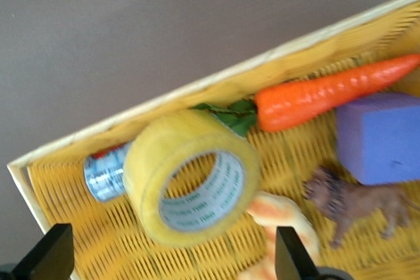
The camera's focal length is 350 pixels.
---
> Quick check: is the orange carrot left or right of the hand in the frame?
right
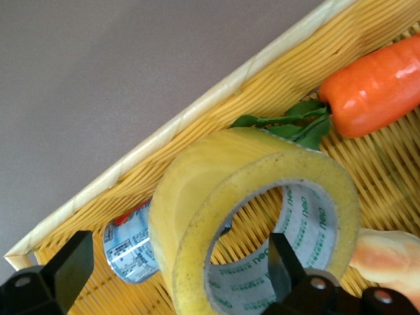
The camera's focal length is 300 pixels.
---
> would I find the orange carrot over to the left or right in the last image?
right
